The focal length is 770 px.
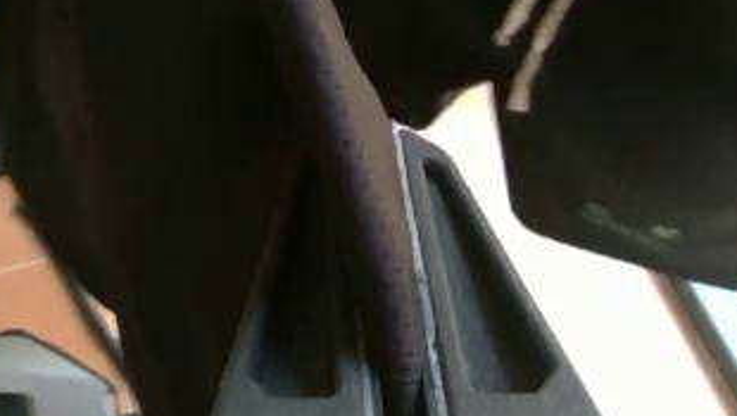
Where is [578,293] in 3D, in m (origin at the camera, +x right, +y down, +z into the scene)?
(0.371, 0.151, 1.392)

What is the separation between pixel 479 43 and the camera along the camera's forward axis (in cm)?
65.0

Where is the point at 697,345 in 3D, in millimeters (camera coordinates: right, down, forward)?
(571, 240, 1378)

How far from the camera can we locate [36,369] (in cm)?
99.2

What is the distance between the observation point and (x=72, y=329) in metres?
1.303

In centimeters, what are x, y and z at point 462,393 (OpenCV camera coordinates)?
(1.0, 2.1, 8.8)

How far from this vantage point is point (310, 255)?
0.354 feet

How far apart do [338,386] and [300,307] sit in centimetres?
1.6

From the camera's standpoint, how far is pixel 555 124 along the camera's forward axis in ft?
2.160

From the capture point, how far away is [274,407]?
8.6cm

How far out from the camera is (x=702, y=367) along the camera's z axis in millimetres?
1361

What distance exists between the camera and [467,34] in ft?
2.145

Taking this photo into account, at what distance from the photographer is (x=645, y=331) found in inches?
54.16

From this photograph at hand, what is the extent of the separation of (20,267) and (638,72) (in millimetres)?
1160
